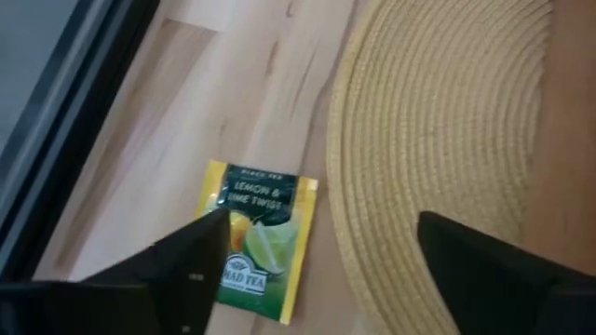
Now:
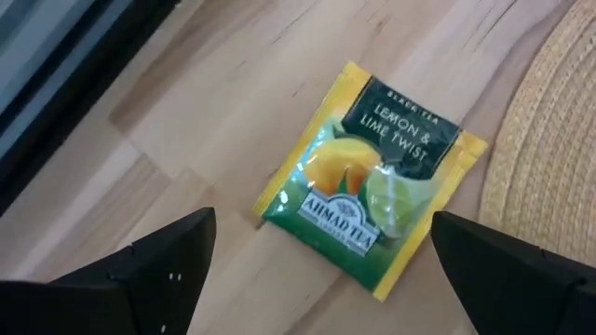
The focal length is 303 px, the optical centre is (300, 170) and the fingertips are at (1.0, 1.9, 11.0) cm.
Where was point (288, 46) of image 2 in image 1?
[167, 164]
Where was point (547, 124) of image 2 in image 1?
[351, 150]
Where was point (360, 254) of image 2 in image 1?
[259, 294]
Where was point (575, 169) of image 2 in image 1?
[384, 173]
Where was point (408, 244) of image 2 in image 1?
[292, 273]
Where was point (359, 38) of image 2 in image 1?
[212, 141]
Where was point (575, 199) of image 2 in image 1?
[392, 193]
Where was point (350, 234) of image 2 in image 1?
[246, 282]
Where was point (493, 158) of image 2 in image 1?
[328, 188]
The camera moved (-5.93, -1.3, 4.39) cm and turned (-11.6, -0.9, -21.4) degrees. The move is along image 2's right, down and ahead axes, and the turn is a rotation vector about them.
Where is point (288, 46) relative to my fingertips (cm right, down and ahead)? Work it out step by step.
Match in image 1: (167, 164)
Lens distortion: small
With the camera's turn undone = (167, 164) rotated by (11.6, 0.9, 21.4) degrees = (191, 54)
Disparity in x = 191 - 288 = -97 px
Pixels from centre = 191 - 300 = -109 px
Depth = (focal length × move right - pixels from centre × move ahead) / disparity = (303 × (-5.93) - (-109) × 4.39) / (-97) = (-1796.79 - (-478.51)) / (-97) = -1318.28 / (-97) = 13.6 cm
Right of the camera = (x - centre x) × depth / focal length = (288 - 300) × 13.6 / 303 = -0.5 cm
Down from the camera = (y - centre y) × depth / focal length = (46 - 170) × 13.6 / 303 = -5.6 cm
From the fingertips = (right, down, depth) - fingertips = (-0.5, -5.6, 13.6) - (1.0, 1.9, 11.0) = (-1.5, -7.5, 2.6) cm
Would closing now pinch that exact spot? no
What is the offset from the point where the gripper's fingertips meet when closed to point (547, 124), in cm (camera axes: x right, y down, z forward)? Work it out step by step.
Match in image 1: (351, 150)
Lens distortion: small
With the camera's turn undone = (351, 150) rotated by (11.6, 0.9, 21.4) degrees = (373, 110)
Disparity in x = 373 - 547 = -174 px
Pixels from centre = 373 - 300 = 73 px
Depth = (focal length × move right - pixels from centre × move ahead) / disparity = (303 × (-5.93) - 73 × 4.39) / (-174) = (-1796.79 - 320.47) / (-174) = -2117.26 / (-174) = 12.2 cm
Right of the camera ≈ 10.1 cm
Down from the camera ≈ -1.9 cm
From the fingertips = (right, down, depth) - fingertips = (10.1, -1.9, 12.2) - (1.0, 1.9, 11.0) = (9.1, -3.8, 1.2) cm
Would closing now pinch that exact spot? no
